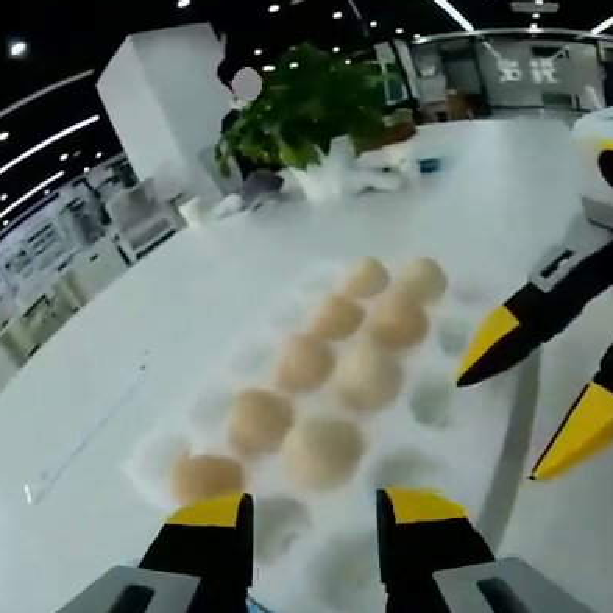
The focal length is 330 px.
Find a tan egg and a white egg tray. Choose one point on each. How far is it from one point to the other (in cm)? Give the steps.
Tan egg: pixel (261, 415), depth: about 19.2 cm
White egg tray: pixel (439, 439), depth: about 15.9 cm
Gap in the image plane: about 9.7 cm
Depth gap = 19.2 - 15.9 = 3.3 cm
Total distance = sqrt(gap in the image plane^2 + depth gap^2) = sqrt(9.7^2 + 3.3^2) = 10.2 cm
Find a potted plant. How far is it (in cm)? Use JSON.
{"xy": [317, 113], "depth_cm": 46.1}
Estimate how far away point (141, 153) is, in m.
2.749
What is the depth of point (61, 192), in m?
4.133
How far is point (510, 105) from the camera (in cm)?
380.5
